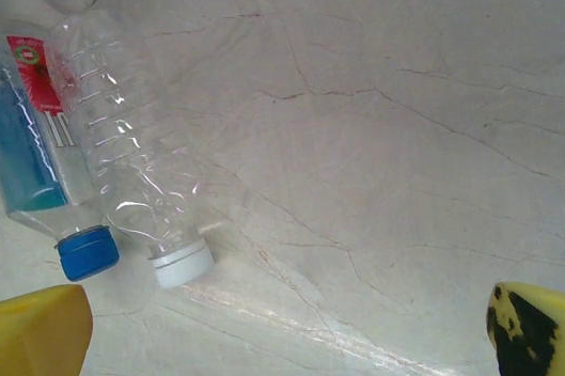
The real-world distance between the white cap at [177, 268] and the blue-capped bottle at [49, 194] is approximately 8.4 cm.
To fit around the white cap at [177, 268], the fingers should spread 1.7 cm.
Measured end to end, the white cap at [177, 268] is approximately 3.1 cm.
